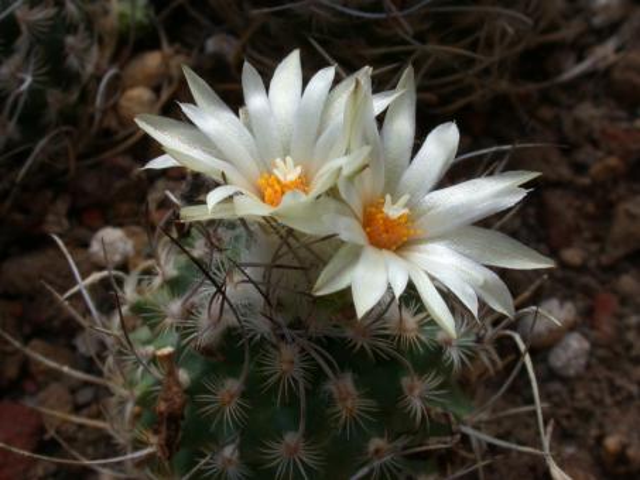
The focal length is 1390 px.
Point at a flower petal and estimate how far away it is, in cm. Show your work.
Location: (399, 130)
Edges: (390, 191), (410, 67)
Size in pixels = √((410 - 390)² + (191 - 67)²) = 126 px
Physical size ≈ 1.6 cm
Depth = focal length · physical size / size in pixels = 1390 · 1.6 / 126 = 17.7 cm
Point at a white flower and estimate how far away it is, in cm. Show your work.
Location: (421, 220)
Edges: (356, 99), (475, 314)
Size in pixels = √((475 - 356)² + (314 - 99)²) = 246 px
Physical size ≈ 2.9 cm
Depth = focal length · physical size / size in pixels = 1390 · 2.9 / 246 = 16.4 cm
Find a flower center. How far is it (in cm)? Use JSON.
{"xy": [389, 223], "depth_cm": 16.7}
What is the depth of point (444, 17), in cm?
22.8
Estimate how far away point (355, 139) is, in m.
0.16
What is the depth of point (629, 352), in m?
0.23
